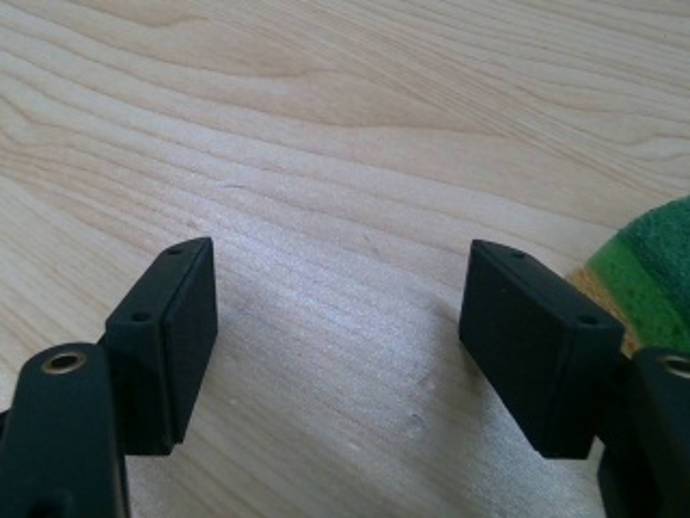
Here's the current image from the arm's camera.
Is the separation between the spot at pixel (246,130) and the camera under 7.9 centimeters?
No.
In terms of distance to the camera, which is greater: the spot at pixel (210,203) or the spot at pixel (656,216)?
spot at pixel (210,203)
Any idea how far the spot at pixel (374,212) is from the spot at pixel (246,130)? Report lengths in centimetres. Roughly is fine. Just the number.
5
What's the distance to the spot at pixel (374,212) from the camera position? Report lengths in centimetres. Roughly is fine. Just the number.
12
Tell me the distance from the camera to the spot at pixel (548,486). Report lengths in centimetres. Roughly is fine. Just the number.
10
